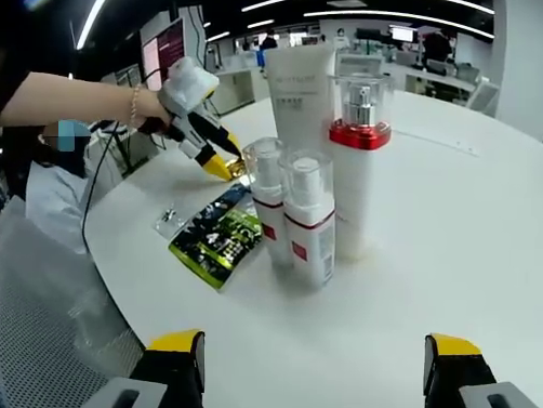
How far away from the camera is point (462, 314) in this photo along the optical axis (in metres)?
0.132

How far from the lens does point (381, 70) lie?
156.6cm

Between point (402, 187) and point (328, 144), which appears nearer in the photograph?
point (328, 144)

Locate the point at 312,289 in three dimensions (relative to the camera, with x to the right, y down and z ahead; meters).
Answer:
(0.036, 0.077, 0.193)

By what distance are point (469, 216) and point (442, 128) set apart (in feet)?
1.263

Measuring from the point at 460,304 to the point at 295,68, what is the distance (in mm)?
247

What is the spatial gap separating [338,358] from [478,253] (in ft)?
0.656

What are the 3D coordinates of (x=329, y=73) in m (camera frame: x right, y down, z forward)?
(0.037, -0.094, 0.138)

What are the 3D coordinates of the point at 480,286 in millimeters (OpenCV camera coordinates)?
(209, 78, 145)

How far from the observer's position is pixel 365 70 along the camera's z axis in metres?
1.540

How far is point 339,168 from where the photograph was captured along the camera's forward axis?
0.157m

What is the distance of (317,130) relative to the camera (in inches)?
6.50

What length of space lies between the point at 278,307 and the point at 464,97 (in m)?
3.401

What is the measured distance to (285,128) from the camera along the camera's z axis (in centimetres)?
18.0

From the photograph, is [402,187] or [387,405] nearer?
[387,405]

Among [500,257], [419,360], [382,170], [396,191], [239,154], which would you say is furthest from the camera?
[239,154]

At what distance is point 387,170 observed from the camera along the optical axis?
1.065 ft

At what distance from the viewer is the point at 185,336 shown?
0.090 m

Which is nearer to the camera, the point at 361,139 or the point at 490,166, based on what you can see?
the point at 361,139

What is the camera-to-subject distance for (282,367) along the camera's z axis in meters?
0.142

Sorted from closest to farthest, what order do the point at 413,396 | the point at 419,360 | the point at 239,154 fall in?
the point at 413,396, the point at 419,360, the point at 239,154

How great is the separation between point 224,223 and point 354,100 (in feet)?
0.676

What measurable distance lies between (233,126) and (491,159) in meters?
0.668
